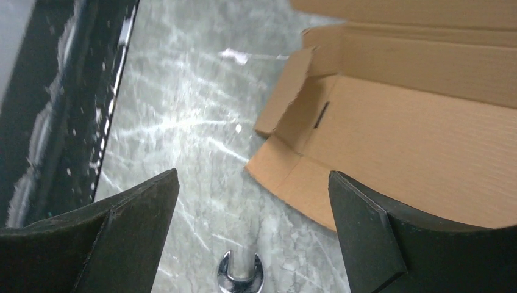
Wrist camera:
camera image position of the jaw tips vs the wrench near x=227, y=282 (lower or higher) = higher
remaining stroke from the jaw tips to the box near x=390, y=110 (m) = 0.085
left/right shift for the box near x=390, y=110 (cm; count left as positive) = -11.3
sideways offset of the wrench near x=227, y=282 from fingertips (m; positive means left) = +0.026
